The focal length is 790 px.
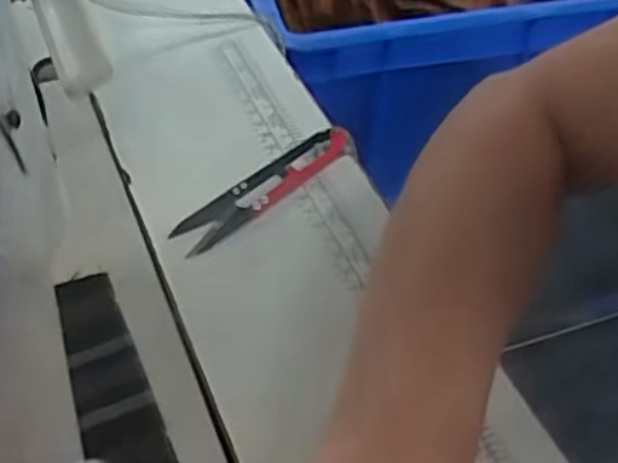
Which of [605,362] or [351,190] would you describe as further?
[605,362]

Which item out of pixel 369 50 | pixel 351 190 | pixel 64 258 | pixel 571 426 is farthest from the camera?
pixel 571 426

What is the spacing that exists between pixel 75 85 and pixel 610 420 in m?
1.157

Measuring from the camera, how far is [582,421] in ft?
4.178

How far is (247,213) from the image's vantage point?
0.370 m

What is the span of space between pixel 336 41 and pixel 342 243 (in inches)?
9.25

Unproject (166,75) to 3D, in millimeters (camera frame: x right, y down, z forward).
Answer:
(-82, -90, 444)

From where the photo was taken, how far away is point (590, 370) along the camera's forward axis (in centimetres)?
127.9

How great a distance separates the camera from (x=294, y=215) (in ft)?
1.219

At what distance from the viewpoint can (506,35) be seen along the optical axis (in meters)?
0.602

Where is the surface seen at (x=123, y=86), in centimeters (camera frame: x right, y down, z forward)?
(-10.1, -8.0, 42.2)

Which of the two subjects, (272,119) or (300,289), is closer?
(300,289)

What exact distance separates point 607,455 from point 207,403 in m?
1.112

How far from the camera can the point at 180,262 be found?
35.2 cm

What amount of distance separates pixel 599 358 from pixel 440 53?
840 mm

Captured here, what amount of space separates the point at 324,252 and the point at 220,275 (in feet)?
0.162

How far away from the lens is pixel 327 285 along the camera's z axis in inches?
13.68

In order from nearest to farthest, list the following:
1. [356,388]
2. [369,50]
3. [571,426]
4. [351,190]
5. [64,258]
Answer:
[356,388], [64,258], [351,190], [369,50], [571,426]

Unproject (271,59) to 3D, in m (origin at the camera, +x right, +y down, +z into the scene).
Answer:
(-0.022, -0.101, 0.457)

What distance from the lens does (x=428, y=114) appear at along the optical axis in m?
0.630

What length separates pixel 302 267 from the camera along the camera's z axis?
13.89 inches

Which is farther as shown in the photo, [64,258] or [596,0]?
[596,0]
